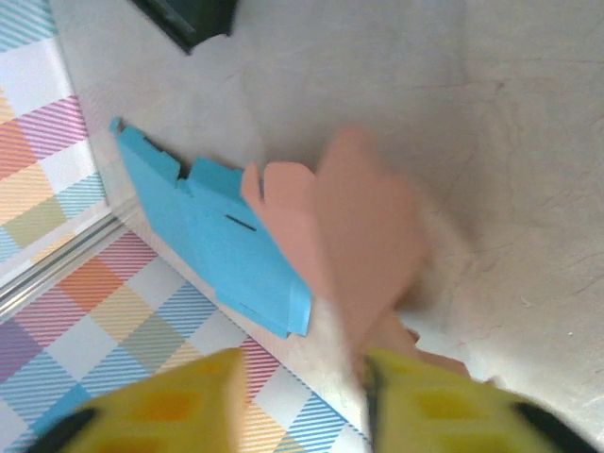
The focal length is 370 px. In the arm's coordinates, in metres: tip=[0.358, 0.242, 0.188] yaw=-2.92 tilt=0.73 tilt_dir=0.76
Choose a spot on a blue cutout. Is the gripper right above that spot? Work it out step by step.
Blue cutout: pixel (238, 257)
Where the gripper would land: (509, 97)
Offset right in the image ≈ -0.210 m
Offset up in the image ≈ -0.252 m
Image right, in the arm's axes = (cos(yaw), sin(yaw)) = (cos(-2.92), sin(-2.92)) = (-0.976, -0.220)
Image up, in the arm's axes = (-sin(yaw), cos(yaw)) = (0.220, -0.976)
Move = offset right * image right + offset up * image up = -0.210 * (-0.976, -0.220) + (-0.252) * (0.220, -0.976) = (0.150, 0.292) m
Goal = tip + move = (0.358, 0.242) + (0.150, 0.292) = (0.508, 0.534) m
Length of the move = sqrt(0.150^2 + 0.292^2) = 0.328 m
Lined up (within 0.02 m)? 0.328 >= 0.02, so no
